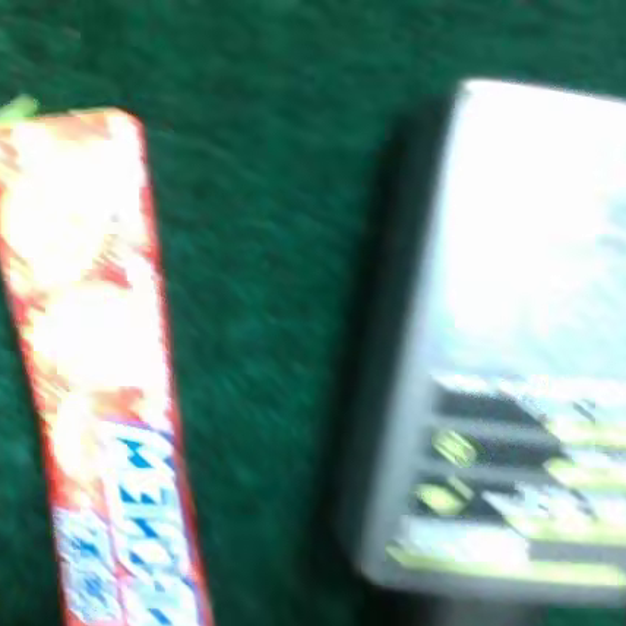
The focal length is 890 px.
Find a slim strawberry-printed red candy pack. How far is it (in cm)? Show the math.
Location: (65, 176)
Opposite edges: (40, 418), (175, 399)
Apparent span = sqrt((175 - 40)^2 + (418 - 399)^2) = 136 px
Real span ≈ 2.7 cm
Depth = focal length * real span / apparent span = 890 * 2.7 / 136 = 17.7 cm
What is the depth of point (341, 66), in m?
0.184
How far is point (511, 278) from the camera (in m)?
0.162
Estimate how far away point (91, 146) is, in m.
0.167
